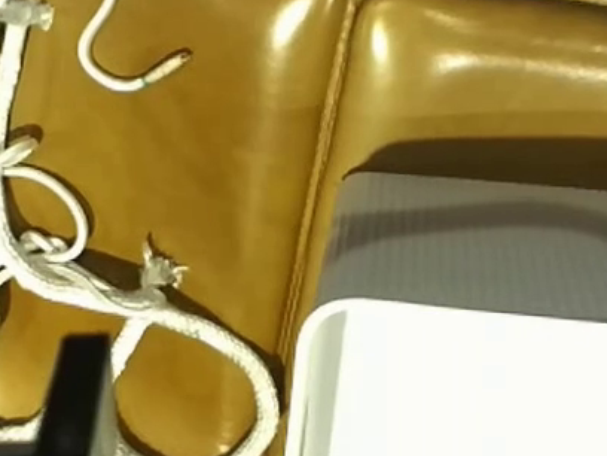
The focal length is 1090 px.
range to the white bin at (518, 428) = 69.1 centimeters
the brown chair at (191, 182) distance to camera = 65.4 centimeters
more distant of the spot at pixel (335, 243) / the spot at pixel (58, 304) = the spot at pixel (58, 304)
